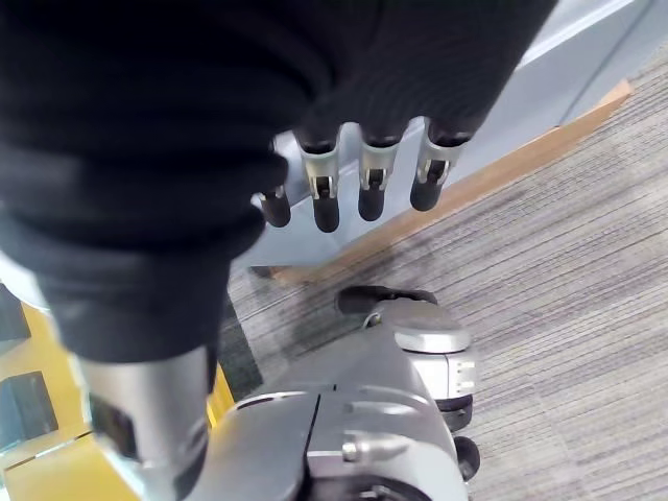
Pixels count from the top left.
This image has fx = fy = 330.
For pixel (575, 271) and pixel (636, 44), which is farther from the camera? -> Pixel (575, 271).
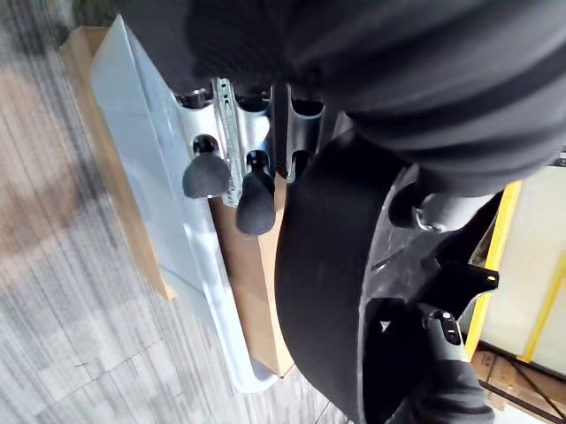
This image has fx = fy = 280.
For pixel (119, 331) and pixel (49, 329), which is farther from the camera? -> Pixel (119, 331).
